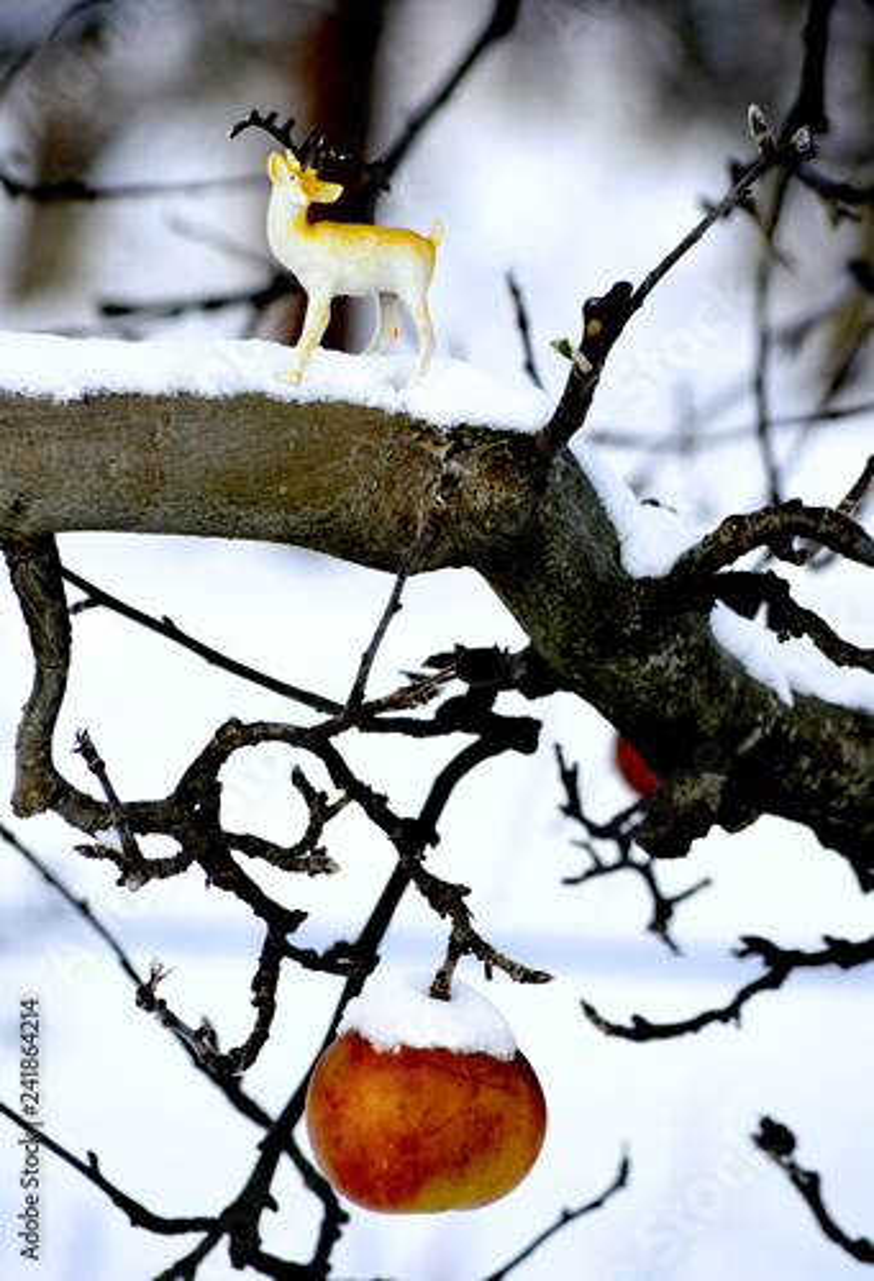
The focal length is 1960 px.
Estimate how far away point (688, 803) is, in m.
0.572
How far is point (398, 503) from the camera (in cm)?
56.2
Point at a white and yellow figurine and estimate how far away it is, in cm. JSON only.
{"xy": [342, 249], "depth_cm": 56.3}
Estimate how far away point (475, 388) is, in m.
0.564
